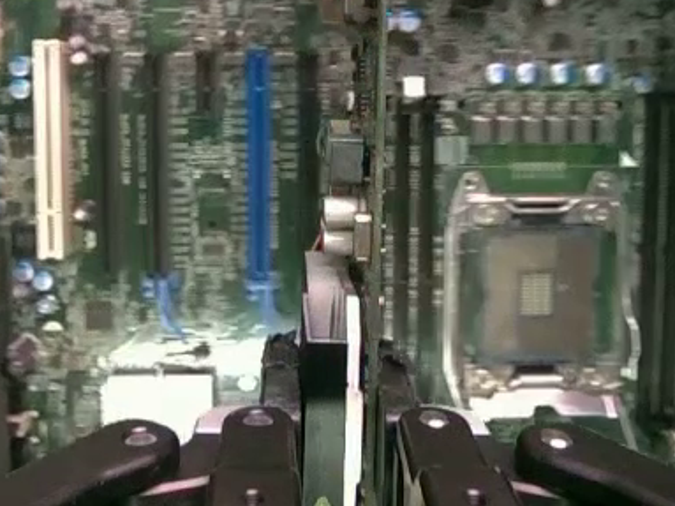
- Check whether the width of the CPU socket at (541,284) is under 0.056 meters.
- No
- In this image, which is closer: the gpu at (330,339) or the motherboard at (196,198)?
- The gpu
